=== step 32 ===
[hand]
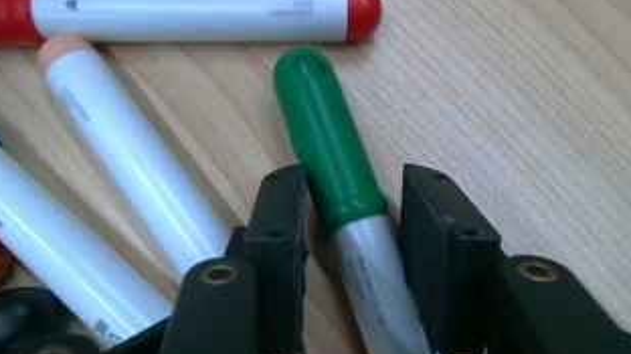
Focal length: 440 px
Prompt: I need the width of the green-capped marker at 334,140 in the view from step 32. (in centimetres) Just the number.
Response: 1.4

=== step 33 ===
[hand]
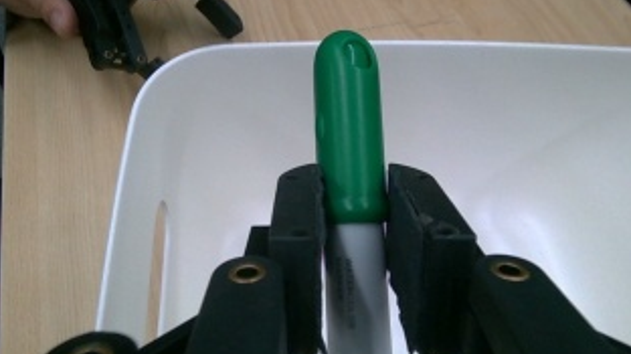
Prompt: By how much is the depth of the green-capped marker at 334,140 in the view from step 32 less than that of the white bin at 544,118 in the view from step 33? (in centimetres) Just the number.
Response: 14.9

